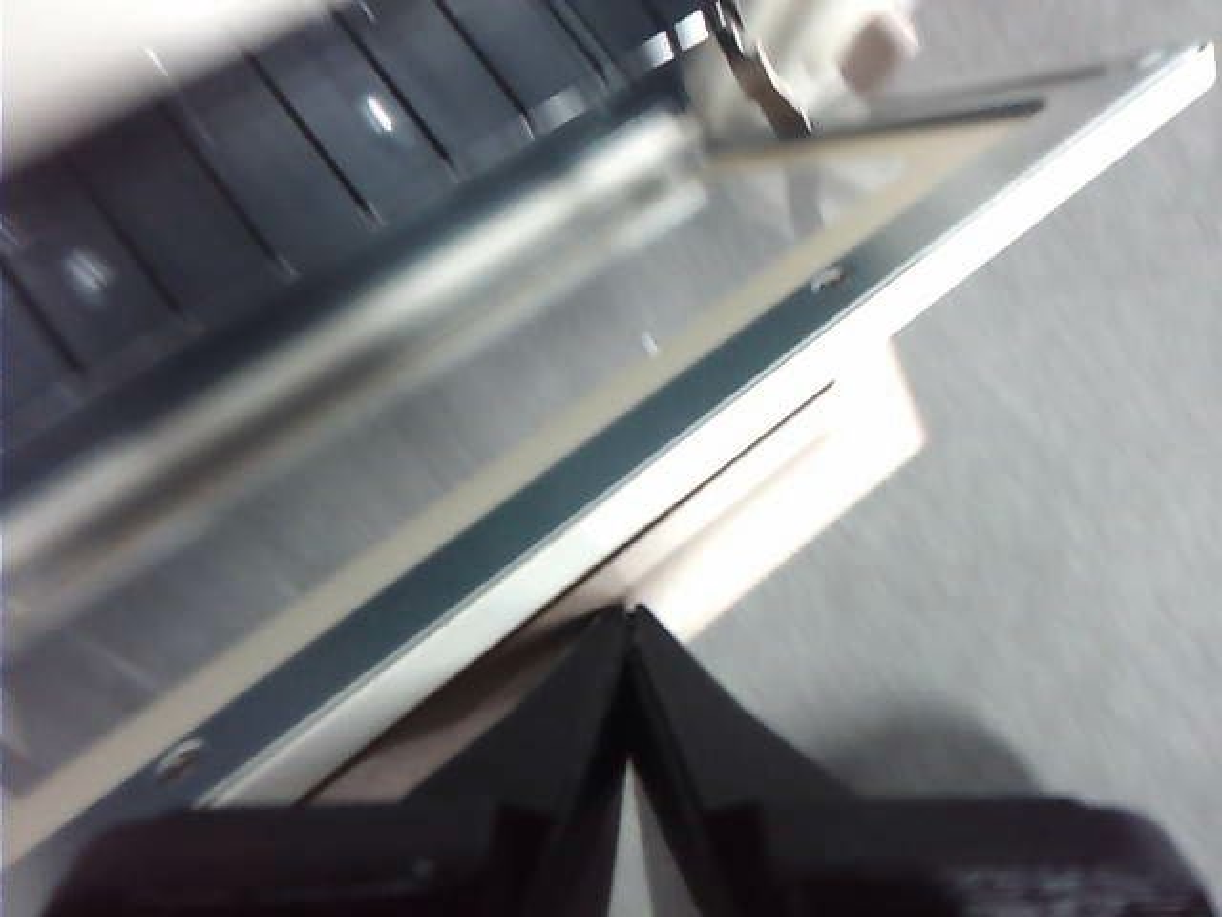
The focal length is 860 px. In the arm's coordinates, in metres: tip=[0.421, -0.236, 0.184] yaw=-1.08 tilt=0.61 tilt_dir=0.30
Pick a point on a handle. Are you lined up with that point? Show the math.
Handle: pixel (802, 480)
Spot straight below the gripper: (566, 670)
Offset right in the picture: about 0.034 m
Offset up in the picture: about 0.033 m
Picture right, in the arm's axes = (cos(yaw), sin(yaw)) = (cos(-1.08), sin(-1.08)) = (0.471, -0.882)
Picture up, in the arm's axes = (-sin(yaw), cos(yaw)) = (0.882, 0.471)
Move = offset right * picture right + offset up * picture up = 0.034 * (0.471, -0.882) + 0.033 * (0.882, 0.471) = (0.045, -0.014) m
Goal = tip + move = (0.421, -0.236) + (0.045, -0.014) = (0.466, -0.250) m
Distance to move = sqrt(0.045^2 + (-0.014)^2) = 0.047 m
Lined up (within 0.02 m)? 0.047 >= 0.02, so no
